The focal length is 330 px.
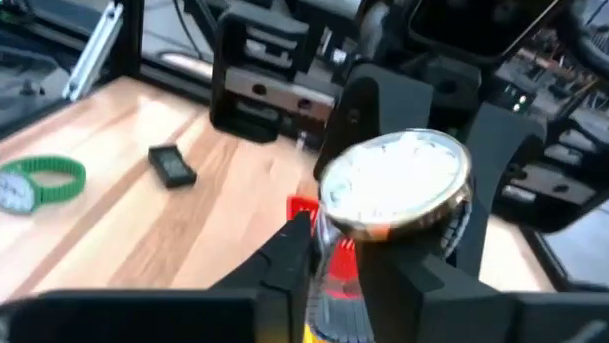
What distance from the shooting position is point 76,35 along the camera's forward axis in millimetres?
531

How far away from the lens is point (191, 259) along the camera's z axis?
0.31 m

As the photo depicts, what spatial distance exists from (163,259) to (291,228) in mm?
254

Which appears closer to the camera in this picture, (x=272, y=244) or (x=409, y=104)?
(x=272, y=244)

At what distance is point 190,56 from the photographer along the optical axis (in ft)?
2.10

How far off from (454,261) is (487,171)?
0.04 meters

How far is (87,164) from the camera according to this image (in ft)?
1.17

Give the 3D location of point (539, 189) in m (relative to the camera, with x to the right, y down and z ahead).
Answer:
(0.111, 0.008, 0.152)

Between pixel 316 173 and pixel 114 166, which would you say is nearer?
pixel 316 173

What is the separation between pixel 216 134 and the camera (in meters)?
0.49

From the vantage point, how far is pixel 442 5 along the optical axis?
0.418ft

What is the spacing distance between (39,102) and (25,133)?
0.07m

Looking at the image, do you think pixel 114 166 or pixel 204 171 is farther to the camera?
pixel 204 171

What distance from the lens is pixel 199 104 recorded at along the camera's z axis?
0.53 metres

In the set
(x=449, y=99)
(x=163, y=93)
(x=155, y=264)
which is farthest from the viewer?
(x=163, y=93)

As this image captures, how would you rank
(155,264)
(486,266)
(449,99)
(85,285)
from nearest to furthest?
(449,99)
(85,285)
(155,264)
(486,266)

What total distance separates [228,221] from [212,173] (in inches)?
3.19

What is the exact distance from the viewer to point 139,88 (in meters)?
0.51

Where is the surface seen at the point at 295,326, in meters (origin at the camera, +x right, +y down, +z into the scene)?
(-0.002, 0.033, 0.069)

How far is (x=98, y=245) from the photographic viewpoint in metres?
0.29

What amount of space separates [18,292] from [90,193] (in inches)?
4.42

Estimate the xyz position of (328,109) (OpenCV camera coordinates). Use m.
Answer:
(0.010, -0.026, 0.139)

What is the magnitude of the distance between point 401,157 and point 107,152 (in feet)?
1.28
